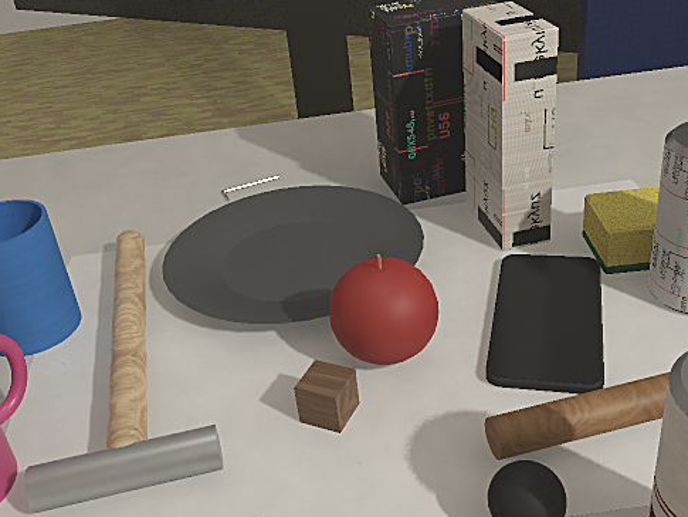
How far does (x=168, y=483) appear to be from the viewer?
0.473m

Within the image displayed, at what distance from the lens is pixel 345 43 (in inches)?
88.96

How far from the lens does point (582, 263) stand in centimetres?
61.2

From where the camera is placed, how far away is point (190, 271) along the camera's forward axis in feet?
2.139

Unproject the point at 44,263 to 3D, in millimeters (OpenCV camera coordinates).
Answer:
(-218, 4, 579)

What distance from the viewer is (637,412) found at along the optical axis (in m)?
0.461

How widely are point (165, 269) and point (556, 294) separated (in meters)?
0.309

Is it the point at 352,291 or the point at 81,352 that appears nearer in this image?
the point at 352,291

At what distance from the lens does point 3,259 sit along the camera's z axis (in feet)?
1.820

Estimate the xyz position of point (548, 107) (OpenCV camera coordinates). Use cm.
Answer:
(15.2, -11.2, 59.5)

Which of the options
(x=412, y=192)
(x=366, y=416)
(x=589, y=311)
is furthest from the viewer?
(x=412, y=192)

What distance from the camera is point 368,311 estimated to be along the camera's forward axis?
50.6 cm

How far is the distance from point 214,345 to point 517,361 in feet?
0.710

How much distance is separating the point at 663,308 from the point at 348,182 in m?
0.332

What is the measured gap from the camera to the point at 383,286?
20.10 inches

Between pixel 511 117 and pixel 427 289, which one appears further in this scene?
pixel 511 117

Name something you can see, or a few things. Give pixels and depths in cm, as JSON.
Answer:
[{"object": "hammer", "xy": [126, 414], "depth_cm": 49.1}, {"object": "ball", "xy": [526, 500], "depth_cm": 39.3}, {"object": "plate", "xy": [285, 252], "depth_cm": 67.9}]

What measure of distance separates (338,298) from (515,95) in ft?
0.668
